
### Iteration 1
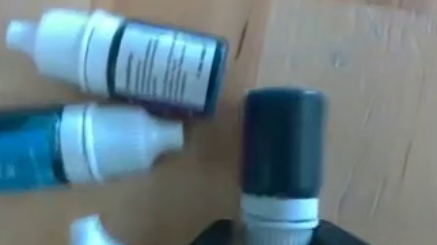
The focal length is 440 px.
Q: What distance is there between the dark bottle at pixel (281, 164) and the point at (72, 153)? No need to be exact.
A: 4 cm.

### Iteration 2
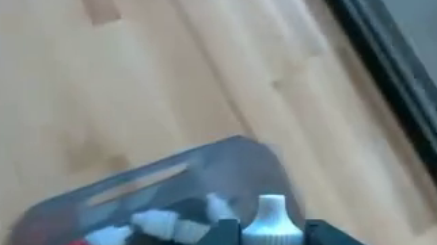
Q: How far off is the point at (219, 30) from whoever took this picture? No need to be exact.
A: 36 cm.
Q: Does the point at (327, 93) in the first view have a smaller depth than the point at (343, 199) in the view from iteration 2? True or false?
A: True.

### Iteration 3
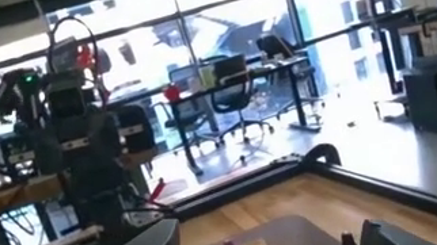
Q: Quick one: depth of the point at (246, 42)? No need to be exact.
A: 431 cm.
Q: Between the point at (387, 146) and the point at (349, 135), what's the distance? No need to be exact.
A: 58 cm.
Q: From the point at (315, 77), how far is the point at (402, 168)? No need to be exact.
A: 180 cm.
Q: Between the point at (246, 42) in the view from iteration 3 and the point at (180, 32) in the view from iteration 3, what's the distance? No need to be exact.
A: 64 cm.
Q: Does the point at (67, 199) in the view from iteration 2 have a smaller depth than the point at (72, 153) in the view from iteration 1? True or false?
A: False.
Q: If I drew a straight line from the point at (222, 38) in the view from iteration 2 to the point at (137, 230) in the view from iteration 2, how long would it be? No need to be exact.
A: 17 cm.
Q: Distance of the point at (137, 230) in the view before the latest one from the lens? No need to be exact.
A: 27 cm.
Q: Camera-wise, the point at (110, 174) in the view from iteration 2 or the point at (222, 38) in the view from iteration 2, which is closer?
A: The point at (110, 174) in the view from iteration 2.
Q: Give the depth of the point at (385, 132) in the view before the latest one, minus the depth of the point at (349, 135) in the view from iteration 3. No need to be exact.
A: -339 cm.
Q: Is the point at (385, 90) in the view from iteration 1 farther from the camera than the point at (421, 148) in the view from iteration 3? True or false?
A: False.
